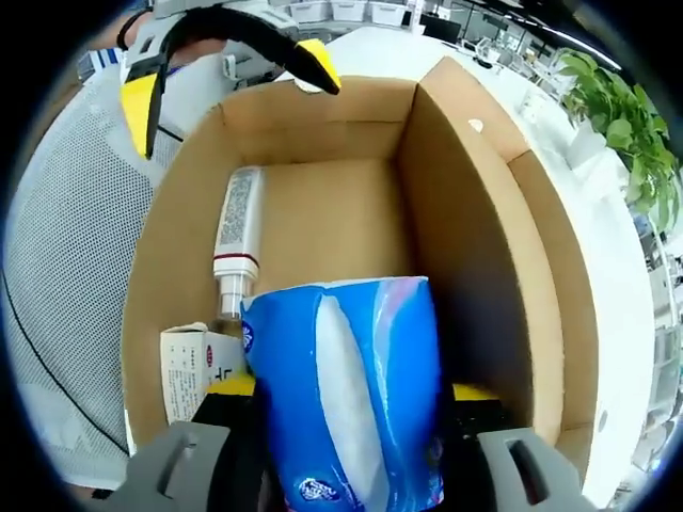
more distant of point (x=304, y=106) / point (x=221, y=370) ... point (x=304, y=106)
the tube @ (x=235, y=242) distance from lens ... 12.9 centimeters
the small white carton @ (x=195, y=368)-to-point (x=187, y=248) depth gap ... 3.1 centimeters
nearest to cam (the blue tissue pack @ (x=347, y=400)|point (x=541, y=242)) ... the blue tissue pack @ (x=347, y=400)
